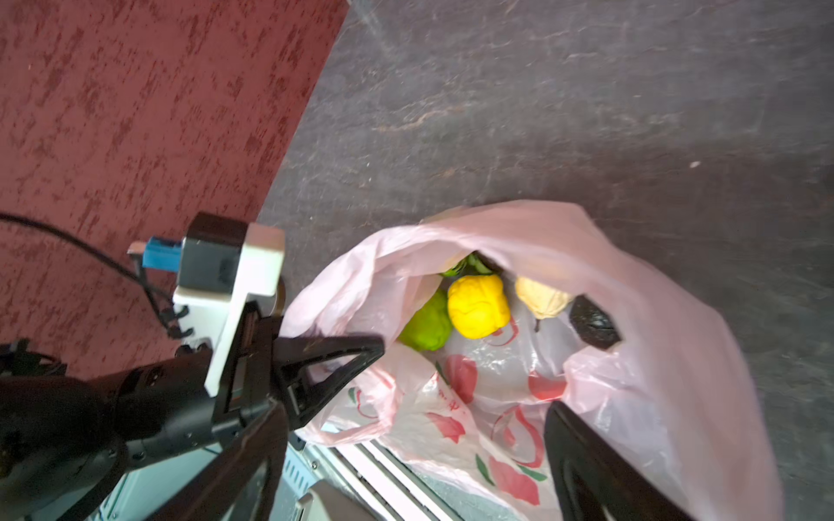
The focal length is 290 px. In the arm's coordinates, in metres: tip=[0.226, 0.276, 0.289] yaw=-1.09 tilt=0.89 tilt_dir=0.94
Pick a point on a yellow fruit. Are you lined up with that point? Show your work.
Yellow fruit: pixel (479, 308)
Where the gripper would land if lowered vertically: (529, 370)
Offset right in the image ≈ -0.035 m
Offset up in the image ≈ 0.061 m
Image right, in the arm's axes = (cos(yaw), sin(yaw)) = (cos(-1.09), sin(-1.09)) = (0.462, -0.887)
Image up, in the arm's axes = (-sin(yaw), cos(yaw)) = (0.887, 0.462)
Move = offset right · image right + offset up · image up = -0.035 · (0.462, -0.887) + 0.061 · (0.887, 0.462) = (0.038, 0.059) m
New position = tip + move = (0.226, 0.276) + (0.038, 0.059) = (0.264, 0.335) m
Length of the move = √(0.038² + 0.059²) = 0.070 m
Lined up (within 0.02 m)? 0.070 ≥ 0.02, so no
